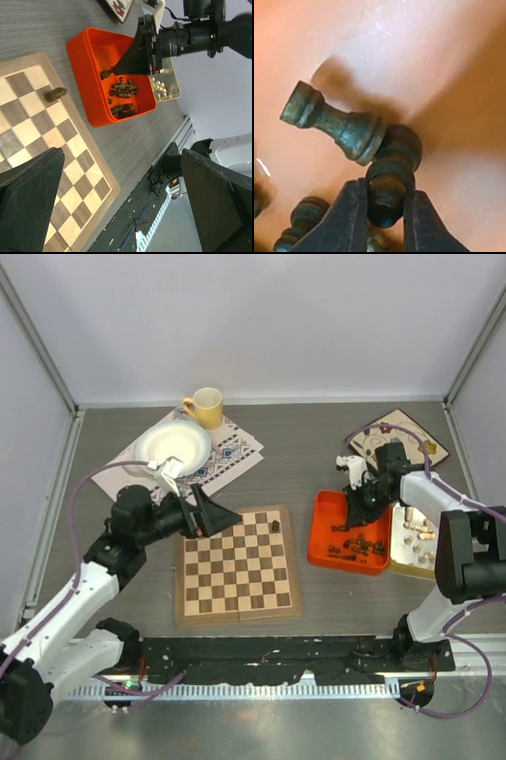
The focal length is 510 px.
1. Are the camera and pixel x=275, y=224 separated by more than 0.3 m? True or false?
false
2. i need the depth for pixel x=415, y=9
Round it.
0.15 m
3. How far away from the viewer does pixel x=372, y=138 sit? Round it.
0.16 m
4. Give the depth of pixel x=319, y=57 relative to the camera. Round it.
0.17 m
